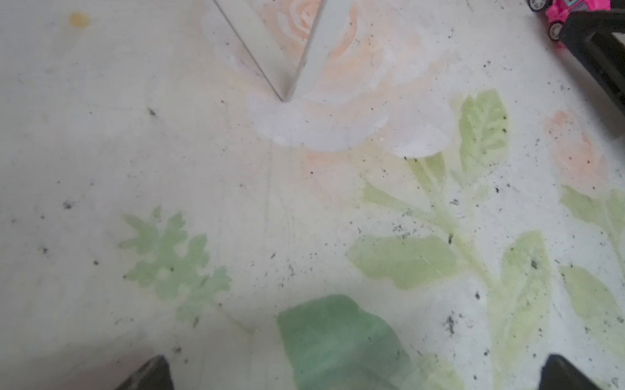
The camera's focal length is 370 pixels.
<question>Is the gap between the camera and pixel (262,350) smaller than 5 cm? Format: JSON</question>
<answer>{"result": false}</answer>
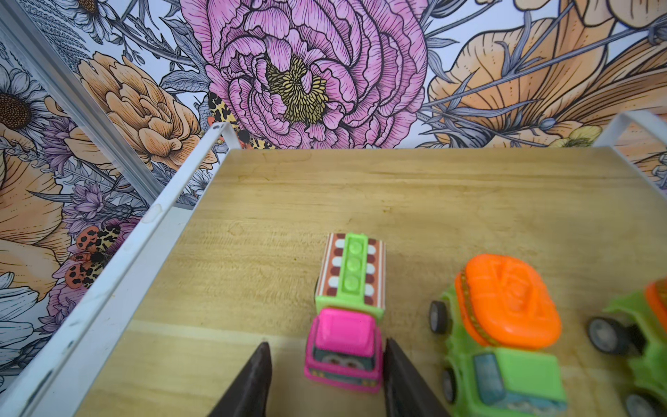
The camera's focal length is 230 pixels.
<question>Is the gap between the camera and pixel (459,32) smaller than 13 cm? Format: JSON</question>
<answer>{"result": false}</answer>
